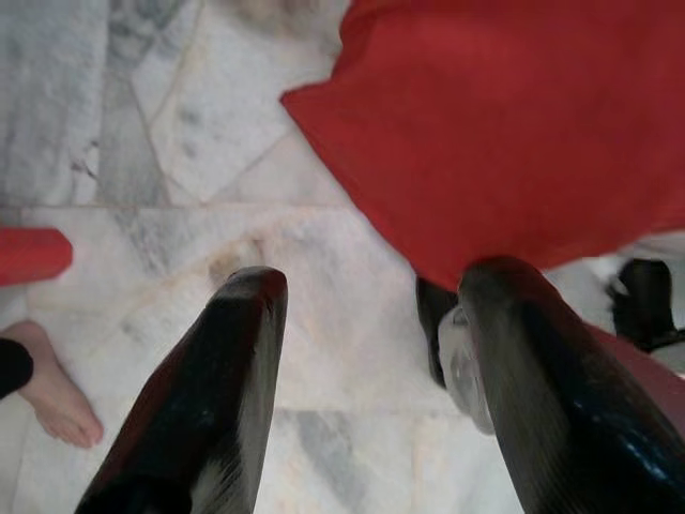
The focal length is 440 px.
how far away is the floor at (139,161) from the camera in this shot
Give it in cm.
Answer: Approx. 65.6 cm.
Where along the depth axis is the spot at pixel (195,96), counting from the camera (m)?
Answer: Approx. 0.638 m.
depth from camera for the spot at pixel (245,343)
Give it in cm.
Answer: Approx. 6.7 cm.
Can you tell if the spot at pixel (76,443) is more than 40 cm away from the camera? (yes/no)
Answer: Yes.
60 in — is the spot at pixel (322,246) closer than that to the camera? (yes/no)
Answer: Yes.
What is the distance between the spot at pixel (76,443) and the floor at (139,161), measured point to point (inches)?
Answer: Approx. 18.3 in.
